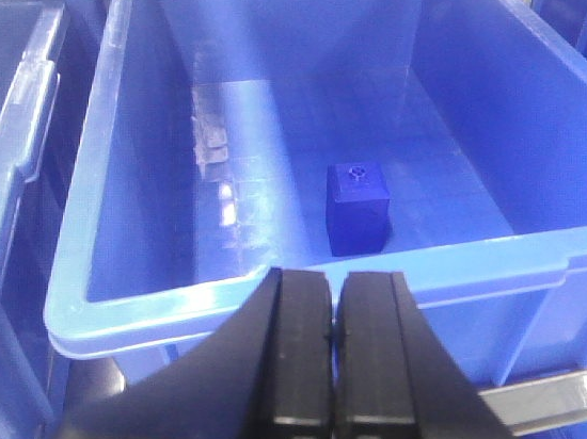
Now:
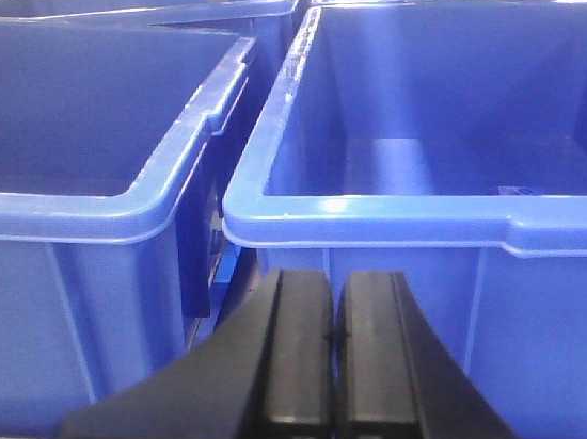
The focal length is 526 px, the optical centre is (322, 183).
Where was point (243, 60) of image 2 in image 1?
[50, 55]
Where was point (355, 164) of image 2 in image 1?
[205, 119]
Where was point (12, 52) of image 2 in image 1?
out of view
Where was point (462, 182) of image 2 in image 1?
[311, 132]
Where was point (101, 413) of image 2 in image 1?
on the gripper
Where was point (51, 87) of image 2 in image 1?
out of view
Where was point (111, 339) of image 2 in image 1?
out of view
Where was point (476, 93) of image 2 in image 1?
[319, 30]
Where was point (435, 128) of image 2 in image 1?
[283, 67]
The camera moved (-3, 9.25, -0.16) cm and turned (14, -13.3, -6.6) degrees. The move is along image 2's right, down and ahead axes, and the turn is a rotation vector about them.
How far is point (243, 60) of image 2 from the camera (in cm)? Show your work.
In image 1: (50, 55)
Lens distortion: small
Without the rotation = (50, 55) rotated by (-14, 13.3, 6.6) degrees = (204, 171)
Parallax in y = 171 − 60 = 111 px
Pixels from centre = 171 − 183 = -12 px
Depth = (focal length × move down − pixels from centre × move ahead) / parallax = (526 × 9.25 − (-12) × (-0.16)) / 111 = (4865.5 − 1.92) / 111 = 4863.58 / 111 = 43.8 cm
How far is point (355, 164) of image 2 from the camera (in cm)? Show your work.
In image 1: (205, 119)
Lens distortion: small
Without the rotation = (205, 119) rotated by (-14, 13.3, 6.6) degrees = (330, 243)
Parallax in y = 243 − 164 = 79 px
Pixels from centre = 243 − 183 = 60 px
Depth = (focal length × move down − pixels from centre × move ahead) / parallax = (526 × 9.25 − 60 × (-0.16)) / 79 = (4865.5 − (-9.6)) / 79 = 4875.1 / 79 = 61.7 cm
